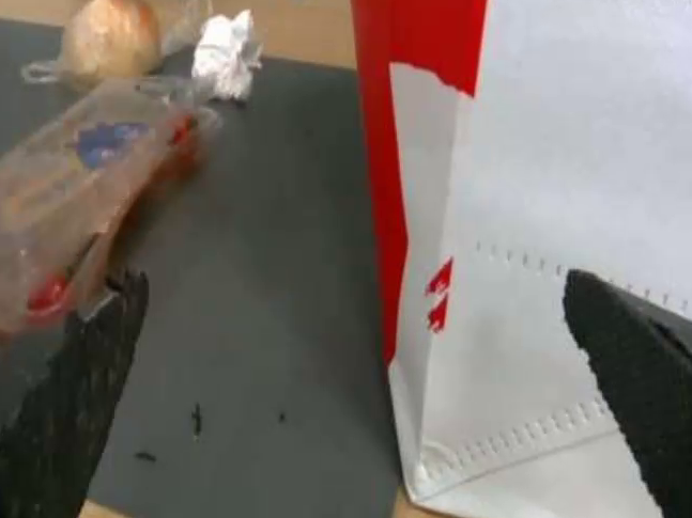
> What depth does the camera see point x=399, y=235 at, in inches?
8.0 in
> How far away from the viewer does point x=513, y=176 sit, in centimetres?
16.2 cm
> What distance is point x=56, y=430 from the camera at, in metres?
0.084 m
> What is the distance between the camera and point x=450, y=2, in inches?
6.2 in
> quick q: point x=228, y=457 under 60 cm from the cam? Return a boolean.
True
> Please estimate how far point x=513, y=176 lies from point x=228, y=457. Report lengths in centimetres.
15.6 cm
